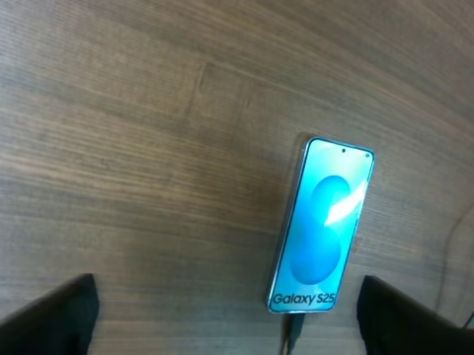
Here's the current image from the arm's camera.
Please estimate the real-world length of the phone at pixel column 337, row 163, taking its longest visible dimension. 146 millimetres.
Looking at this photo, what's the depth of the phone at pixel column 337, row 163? 255 millimetres.
